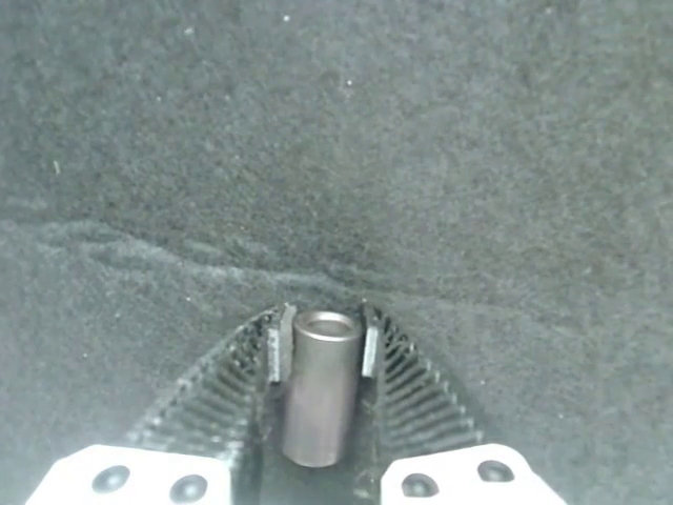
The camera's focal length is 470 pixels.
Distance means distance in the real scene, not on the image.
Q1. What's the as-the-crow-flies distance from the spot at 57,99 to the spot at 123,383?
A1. My estimate is 8.2 centimeters.

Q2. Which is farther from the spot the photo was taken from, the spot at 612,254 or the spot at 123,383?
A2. The spot at 123,383, it's more distant.

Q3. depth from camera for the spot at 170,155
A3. Estimated at 12.4 centimeters.

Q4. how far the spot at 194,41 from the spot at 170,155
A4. About 2.9 centimeters apart.

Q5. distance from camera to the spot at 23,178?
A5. About 13.2 centimeters.

